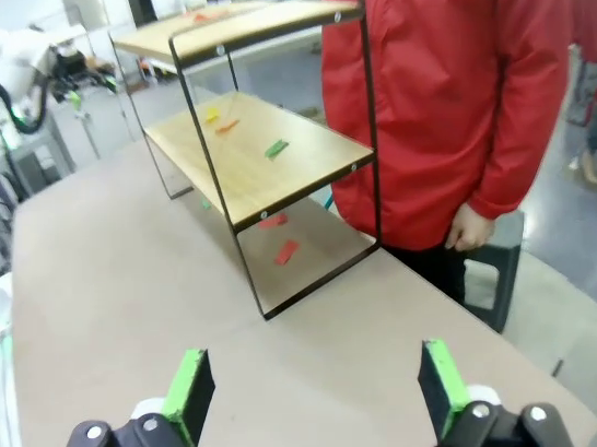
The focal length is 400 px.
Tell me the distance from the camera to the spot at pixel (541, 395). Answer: 35.1 centimetres
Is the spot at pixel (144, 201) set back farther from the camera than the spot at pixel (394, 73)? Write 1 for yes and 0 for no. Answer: 1
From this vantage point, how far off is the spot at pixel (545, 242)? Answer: 154.4 centimetres
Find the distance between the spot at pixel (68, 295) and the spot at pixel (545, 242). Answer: 179.3 centimetres
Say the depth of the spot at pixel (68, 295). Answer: 60.6 centimetres
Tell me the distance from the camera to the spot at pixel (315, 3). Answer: 40.8 centimetres
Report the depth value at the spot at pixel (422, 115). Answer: 54.8 centimetres
